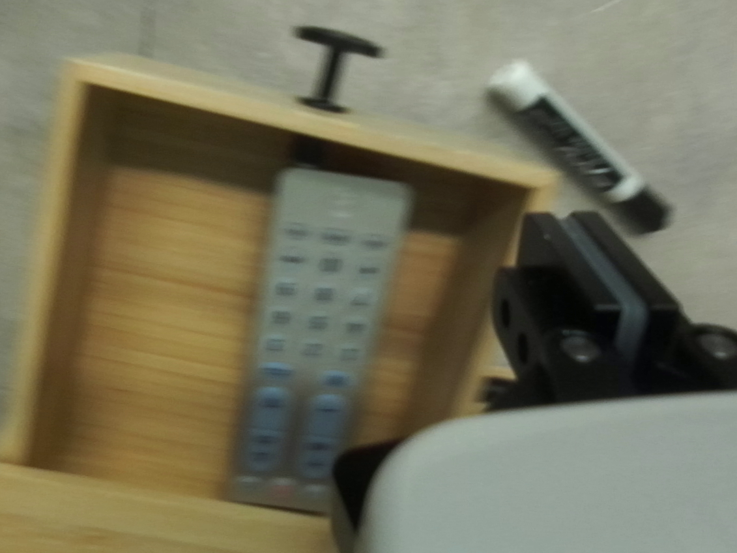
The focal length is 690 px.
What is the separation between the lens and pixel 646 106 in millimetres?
371

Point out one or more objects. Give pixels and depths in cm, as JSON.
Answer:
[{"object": "grey remote", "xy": [328, 313], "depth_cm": 27.0}, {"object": "black cap", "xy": [646, 210], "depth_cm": 37.4}, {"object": "pulled-out drawer", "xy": [38, 274], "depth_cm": 21.5}, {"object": "black T-shaped handle", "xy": [330, 64], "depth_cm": 23.0}]

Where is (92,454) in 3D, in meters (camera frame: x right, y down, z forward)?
(-0.123, 0.079, 0.306)

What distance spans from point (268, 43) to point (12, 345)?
0.222m

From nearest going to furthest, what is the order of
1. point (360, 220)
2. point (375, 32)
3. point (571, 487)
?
point (571, 487), point (360, 220), point (375, 32)

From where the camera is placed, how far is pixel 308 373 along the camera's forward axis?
0.918 feet

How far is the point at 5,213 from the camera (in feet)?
1.176

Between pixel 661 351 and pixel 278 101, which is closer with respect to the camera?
pixel 661 351

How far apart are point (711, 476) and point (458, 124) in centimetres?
30.2

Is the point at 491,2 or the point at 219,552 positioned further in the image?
the point at 491,2

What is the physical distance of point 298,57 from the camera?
1.131 feet

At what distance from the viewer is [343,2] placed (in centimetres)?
33.7

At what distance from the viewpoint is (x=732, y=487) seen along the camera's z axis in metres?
0.079

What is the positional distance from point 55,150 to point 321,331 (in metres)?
0.118

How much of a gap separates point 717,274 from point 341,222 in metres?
0.257

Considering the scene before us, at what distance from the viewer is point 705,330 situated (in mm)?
129

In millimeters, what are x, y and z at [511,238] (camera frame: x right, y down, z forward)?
(46, -13, 233)

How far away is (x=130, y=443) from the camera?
1.006ft
